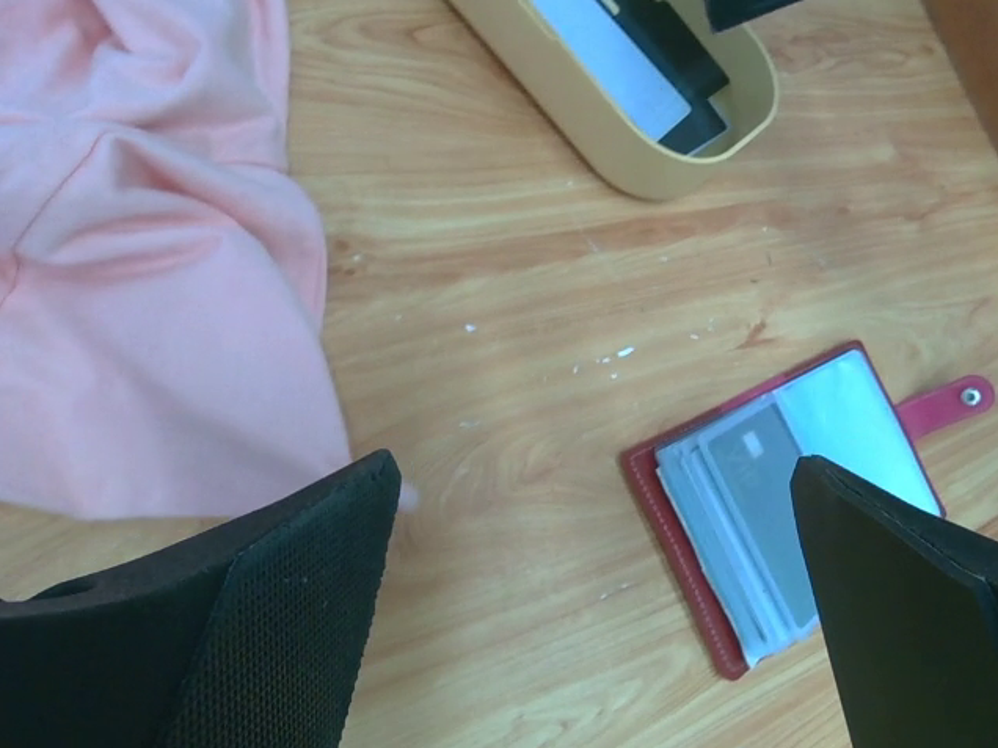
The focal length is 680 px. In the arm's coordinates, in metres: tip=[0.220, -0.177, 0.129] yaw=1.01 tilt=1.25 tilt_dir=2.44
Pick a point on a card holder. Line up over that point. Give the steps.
Card holder: pixel (705, 471)
Going straight down, the gripper lands at: (467, 531)
Gap right in the image ≈ 0.092 m
Gap up in the image ≈ 0.028 m
Image right, in the arm's axes = (cos(yaw), sin(yaw)) = (cos(1.01), sin(1.01)) = (0.532, 0.847)
Image up, in the arm's axes = (-sin(yaw), cos(yaw)) = (-0.847, 0.532)
Move = gap right × image right + gap up × image up = 0.092 × (0.532, 0.847) + 0.028 × (-0.847, 0.532) = (0.025, 0.093) m
New position = tip + move = (0.220, -0.177) + (0.025, 0.093) = (0.245, -0.084) m
Distance to move = √(0.025² + 0.093²) = 0.096 m
Lined up before moving (within 0.02 m)? 0.096 ≥ 0.02, so no
